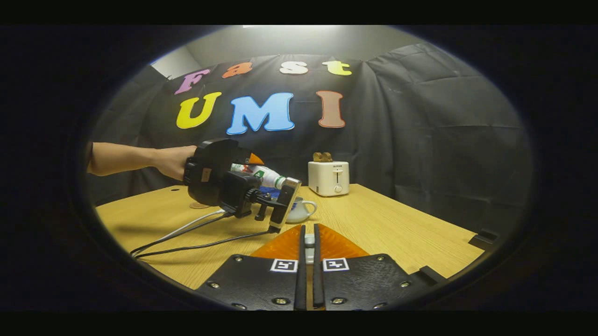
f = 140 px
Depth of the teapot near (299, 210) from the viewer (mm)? I'd say 341 mm.
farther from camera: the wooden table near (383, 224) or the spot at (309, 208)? It's the spot at (309, 208).
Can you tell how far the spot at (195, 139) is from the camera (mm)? 622 mm.
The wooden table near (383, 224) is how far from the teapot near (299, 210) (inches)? The distance is about 8.6 in.
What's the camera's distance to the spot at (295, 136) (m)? Depth: 0.691 m.
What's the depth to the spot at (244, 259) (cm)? Close to 6.8 cm.
